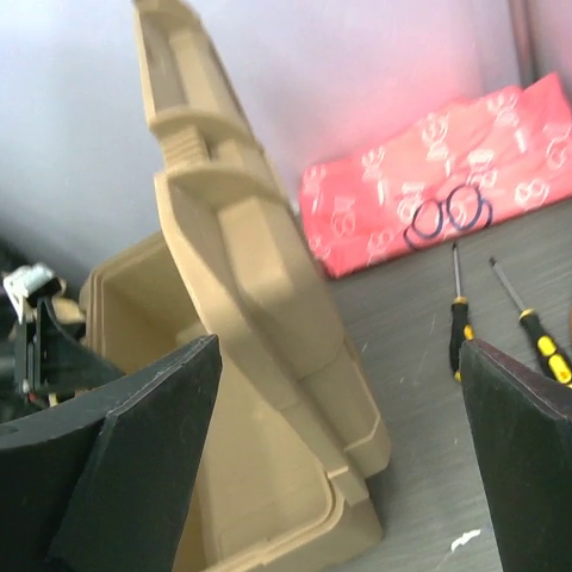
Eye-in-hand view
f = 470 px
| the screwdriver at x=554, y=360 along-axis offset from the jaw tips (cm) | 16.3 |
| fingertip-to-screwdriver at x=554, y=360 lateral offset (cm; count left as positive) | -21.1 |
